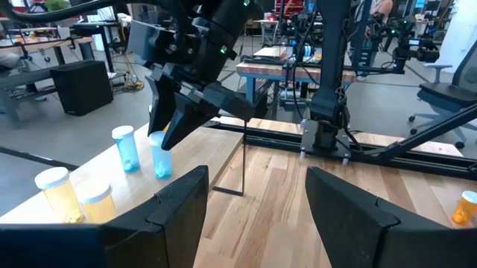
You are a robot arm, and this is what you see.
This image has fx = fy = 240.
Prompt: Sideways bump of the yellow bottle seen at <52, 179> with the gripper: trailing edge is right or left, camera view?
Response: right

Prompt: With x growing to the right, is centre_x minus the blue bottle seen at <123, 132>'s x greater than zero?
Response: yes

